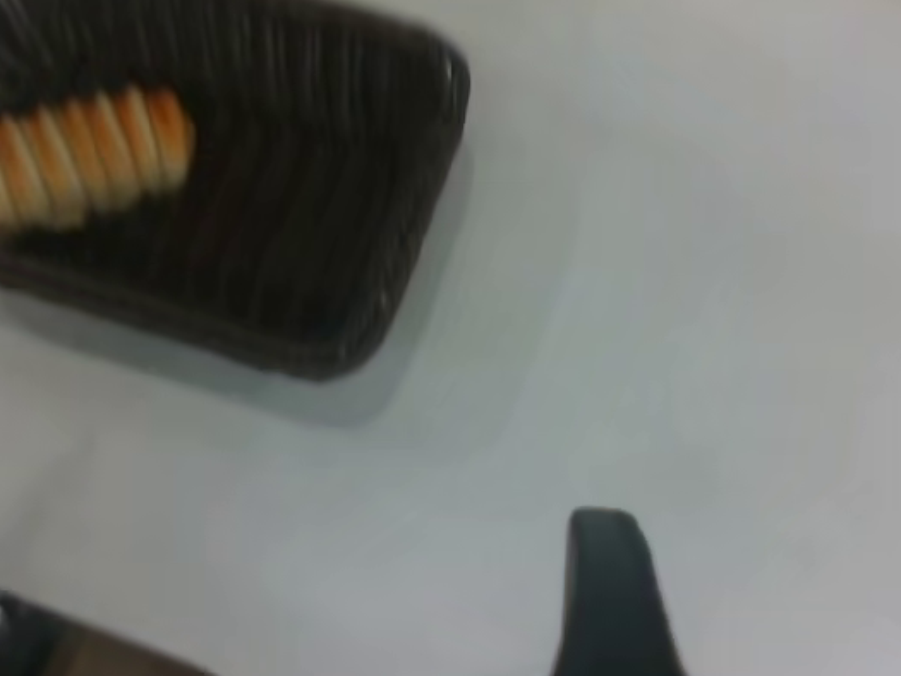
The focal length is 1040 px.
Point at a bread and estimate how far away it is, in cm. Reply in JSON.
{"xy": [48, 169], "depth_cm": 56.7}
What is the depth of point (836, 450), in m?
0.573
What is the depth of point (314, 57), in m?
0.576
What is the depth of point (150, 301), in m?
0.503
